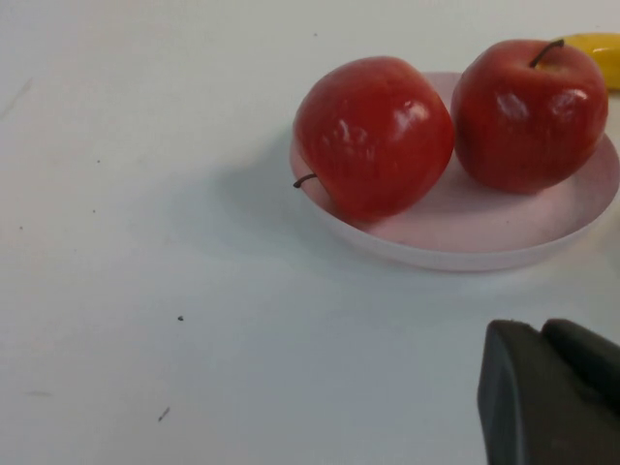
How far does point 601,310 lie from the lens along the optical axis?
27.2 cm

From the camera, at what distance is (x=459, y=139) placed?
1.010ft

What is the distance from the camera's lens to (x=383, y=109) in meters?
0.265

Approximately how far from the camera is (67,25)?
57.2 centimetres

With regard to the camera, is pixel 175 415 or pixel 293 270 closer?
pixel 175 415

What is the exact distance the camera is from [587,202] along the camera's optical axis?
32.1 centimetres

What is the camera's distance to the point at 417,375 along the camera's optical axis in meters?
0.253

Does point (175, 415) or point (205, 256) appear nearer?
point (175, 415)

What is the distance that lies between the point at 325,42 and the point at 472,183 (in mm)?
227

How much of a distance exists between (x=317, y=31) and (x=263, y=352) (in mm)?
348

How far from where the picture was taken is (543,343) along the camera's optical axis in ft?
0.326

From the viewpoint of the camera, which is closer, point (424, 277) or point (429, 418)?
point (429, 418)

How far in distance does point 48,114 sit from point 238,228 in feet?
0.689

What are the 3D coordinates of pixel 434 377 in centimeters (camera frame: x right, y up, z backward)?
(5.5, -5.9, -25.2)

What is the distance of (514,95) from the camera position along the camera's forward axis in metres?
0.281

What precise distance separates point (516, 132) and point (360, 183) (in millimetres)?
81

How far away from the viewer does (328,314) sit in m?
0.282

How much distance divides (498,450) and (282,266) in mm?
213

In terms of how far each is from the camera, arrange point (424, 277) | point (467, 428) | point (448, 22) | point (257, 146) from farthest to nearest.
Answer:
point (448, 22) > point (257, 146) > point (424, 277) > point (467, 428)

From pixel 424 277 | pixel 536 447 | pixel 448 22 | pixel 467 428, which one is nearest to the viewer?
pixel 536 447

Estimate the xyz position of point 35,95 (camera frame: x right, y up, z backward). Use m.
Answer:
(-0.215, 0.115, -0.469)

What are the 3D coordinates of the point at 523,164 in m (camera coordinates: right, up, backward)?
(0.107, 0.038, -0.291)

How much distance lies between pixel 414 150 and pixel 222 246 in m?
0.118
